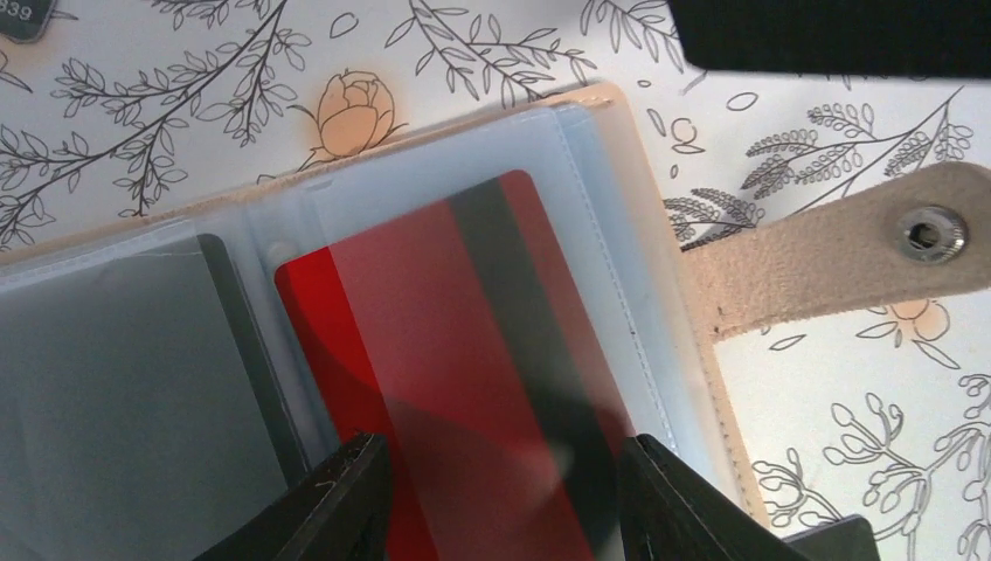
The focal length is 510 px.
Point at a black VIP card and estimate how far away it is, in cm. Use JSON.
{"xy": [26, 34], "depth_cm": 10.1}
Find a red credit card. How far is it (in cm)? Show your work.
Location: (442, 324)
Edge pixels: (384, 433), (599, 346)
Size in the image = √((599 − 384)² + (433 − 346)²) = 232 px
Physical size ≈ 4.6 cm
Distance from the camera = focal length × physical size ÷ size in the image = 510 × 4.6 ÷ 232 = 10.1 cm
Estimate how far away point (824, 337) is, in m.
0.117
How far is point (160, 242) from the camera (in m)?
0.092
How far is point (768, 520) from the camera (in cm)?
11.3
